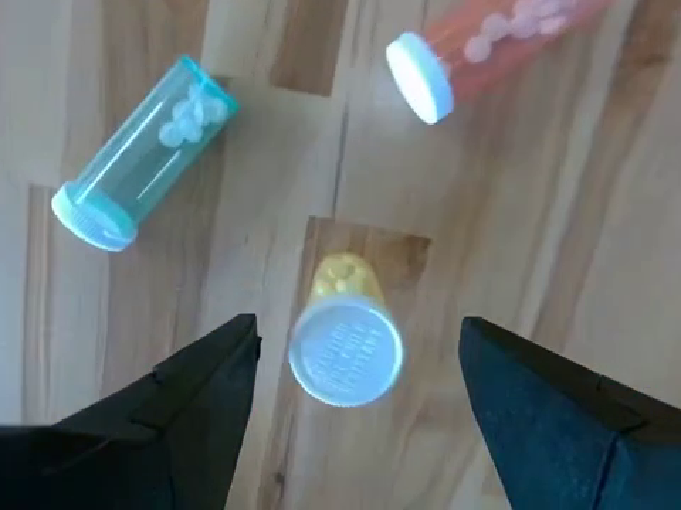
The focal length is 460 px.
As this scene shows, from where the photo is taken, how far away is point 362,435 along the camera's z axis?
0.571 ft

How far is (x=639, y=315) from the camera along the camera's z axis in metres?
0.164

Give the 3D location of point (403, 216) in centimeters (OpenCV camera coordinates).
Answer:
(2.1, -1.3, 15.6)

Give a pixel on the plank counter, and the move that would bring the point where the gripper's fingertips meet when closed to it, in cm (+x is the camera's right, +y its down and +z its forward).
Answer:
(664, 213), offset (10.2, -3.4, 4.7)

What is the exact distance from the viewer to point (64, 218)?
0.141m

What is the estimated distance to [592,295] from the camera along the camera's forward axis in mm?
163

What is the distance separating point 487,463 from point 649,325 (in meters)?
0.078

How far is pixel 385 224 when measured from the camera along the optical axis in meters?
0.157

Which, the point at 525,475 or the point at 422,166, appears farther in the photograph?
the point at 422,166

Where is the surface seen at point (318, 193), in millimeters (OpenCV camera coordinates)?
(-8, -21, 155)

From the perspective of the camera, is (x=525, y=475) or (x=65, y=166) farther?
(x=65, y=166)

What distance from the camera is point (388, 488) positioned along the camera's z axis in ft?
0.587

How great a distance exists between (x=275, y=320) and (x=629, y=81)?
0.140 metres

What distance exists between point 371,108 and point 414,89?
15mm

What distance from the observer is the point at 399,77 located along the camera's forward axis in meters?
0.143

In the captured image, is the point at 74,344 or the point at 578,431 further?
the point at 74,344

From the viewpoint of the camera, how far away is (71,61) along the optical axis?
0.146 meters

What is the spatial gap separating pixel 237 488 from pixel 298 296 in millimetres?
83
